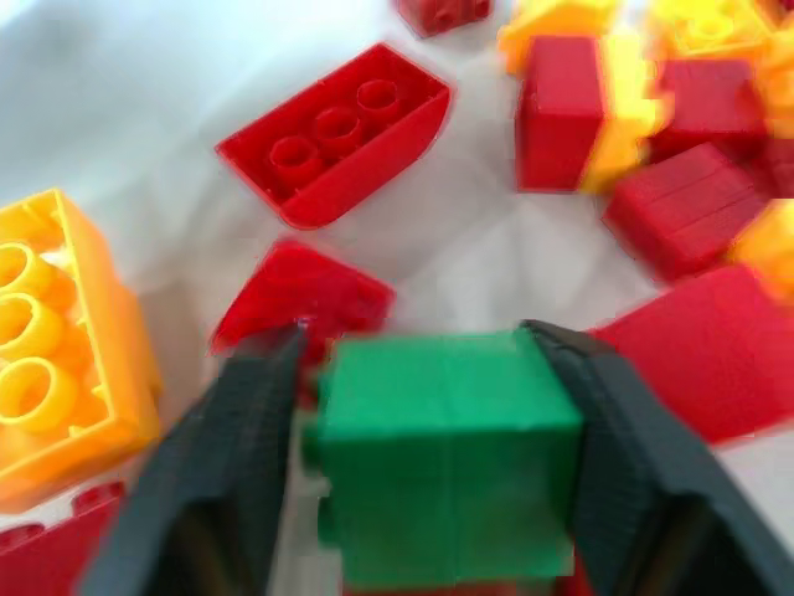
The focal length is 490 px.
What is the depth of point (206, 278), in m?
0.127
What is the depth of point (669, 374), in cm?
7.9
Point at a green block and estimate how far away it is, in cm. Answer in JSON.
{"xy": [442, 441], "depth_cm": 7.2}
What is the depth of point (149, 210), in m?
0.139
